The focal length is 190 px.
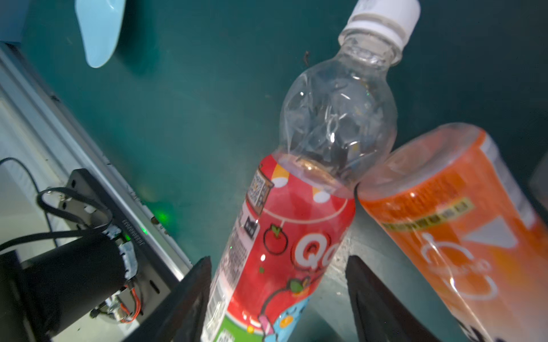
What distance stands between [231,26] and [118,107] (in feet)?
0.480

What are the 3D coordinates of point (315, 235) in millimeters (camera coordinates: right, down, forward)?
(18, 32, 87)

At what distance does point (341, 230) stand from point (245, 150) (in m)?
0.096

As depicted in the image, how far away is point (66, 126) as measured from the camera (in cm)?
22.0

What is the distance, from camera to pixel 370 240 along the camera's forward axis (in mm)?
136

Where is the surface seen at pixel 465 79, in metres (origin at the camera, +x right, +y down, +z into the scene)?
(0.109, -0.043, 0.109)

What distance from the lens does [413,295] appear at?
13.1cm

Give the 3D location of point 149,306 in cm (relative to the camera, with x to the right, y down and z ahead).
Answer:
(-13.2, 14.4, 20.1)

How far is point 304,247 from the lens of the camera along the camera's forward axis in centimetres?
8.8

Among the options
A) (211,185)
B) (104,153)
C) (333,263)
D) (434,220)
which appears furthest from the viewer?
(104,153)

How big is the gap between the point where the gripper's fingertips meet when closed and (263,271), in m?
0.005

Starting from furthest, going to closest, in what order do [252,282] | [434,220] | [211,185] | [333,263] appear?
[211,185], [333,263], [252,282], [434,220]

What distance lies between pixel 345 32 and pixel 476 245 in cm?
9.8

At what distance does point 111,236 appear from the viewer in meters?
0.191

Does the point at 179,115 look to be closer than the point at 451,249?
No

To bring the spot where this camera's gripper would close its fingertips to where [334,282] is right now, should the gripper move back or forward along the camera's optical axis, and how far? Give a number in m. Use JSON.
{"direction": "forward", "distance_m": 0.053}

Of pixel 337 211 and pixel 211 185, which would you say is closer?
pixel 337 211

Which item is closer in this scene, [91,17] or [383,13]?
[383,13]

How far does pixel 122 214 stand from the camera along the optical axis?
20.7 centimetres

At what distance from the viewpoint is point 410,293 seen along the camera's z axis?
0.131m

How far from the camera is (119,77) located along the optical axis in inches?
7.69

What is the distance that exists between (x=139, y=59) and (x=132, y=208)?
14.2cm

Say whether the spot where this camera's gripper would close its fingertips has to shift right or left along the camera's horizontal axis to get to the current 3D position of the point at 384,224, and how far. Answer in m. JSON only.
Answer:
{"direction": "right", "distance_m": 0.052}

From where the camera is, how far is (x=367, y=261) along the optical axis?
0.453ft

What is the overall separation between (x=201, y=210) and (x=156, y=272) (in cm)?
7.9

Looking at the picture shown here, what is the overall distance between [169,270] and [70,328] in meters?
0.225

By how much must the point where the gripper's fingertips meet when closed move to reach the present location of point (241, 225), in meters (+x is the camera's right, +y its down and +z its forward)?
(-0.017, -0.017, 0.009)
